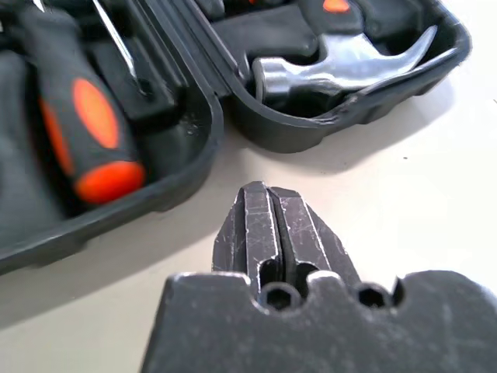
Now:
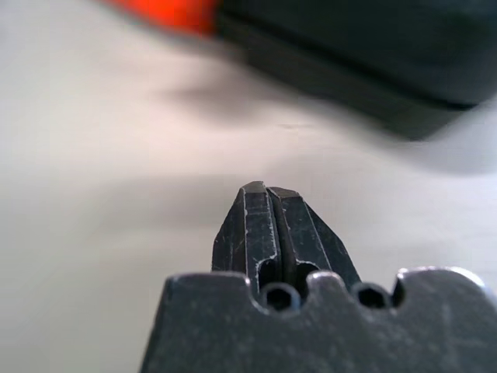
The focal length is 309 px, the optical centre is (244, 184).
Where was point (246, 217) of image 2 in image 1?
on the gripper
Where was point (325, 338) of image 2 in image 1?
on the gripper
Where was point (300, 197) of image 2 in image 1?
on the gripper
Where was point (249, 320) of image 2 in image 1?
on the gripper
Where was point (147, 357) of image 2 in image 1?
on the gripper
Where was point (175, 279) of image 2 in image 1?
on the gripper
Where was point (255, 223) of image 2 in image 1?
on the gripper
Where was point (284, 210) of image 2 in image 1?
on the gripper
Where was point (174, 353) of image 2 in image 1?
on the gripper
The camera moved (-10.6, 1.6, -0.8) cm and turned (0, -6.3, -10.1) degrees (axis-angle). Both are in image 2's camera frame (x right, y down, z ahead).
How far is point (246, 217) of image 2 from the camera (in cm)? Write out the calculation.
Same point in image 1: it moves with the camera, so can't triangulate
Depth by eye ≈ 7.3 cm
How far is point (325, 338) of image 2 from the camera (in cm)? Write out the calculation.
Same point in image 1: it moves with the camera, so can't triangulate
Depth by eye ≈ 4.5 cm
